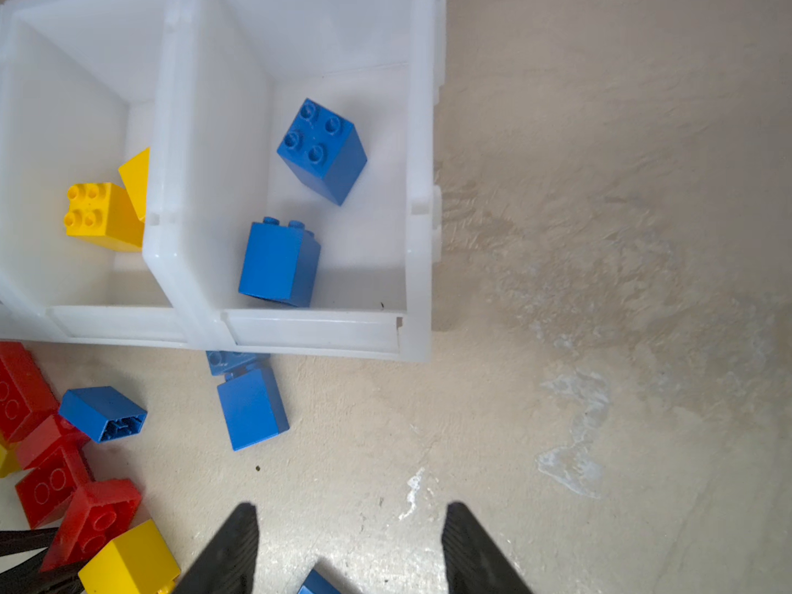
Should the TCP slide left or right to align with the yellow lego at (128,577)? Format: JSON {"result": "left"}
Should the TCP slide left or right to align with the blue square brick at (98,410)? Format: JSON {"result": "left"}
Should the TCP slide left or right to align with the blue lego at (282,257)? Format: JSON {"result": "left"}
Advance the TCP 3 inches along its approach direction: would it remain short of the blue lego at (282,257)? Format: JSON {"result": true}
